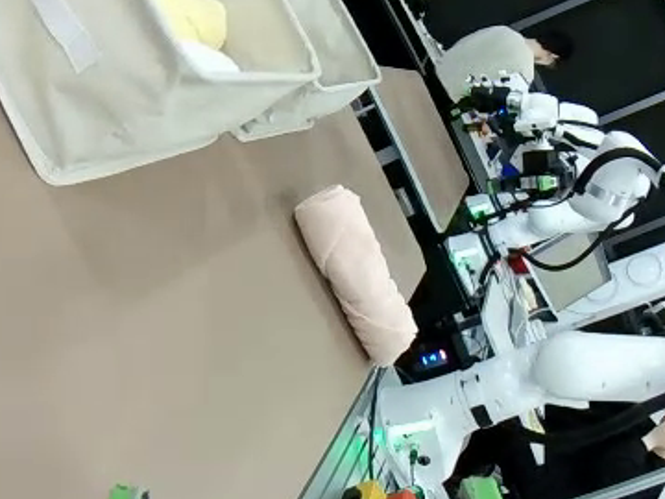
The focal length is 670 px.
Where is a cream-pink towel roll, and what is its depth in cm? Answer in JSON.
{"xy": [331, 222], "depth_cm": 74.6}
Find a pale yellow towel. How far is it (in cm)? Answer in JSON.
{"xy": [196, 19], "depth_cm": 57.5}
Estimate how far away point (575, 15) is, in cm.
407.6
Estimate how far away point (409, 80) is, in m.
2.579
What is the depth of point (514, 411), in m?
1.070
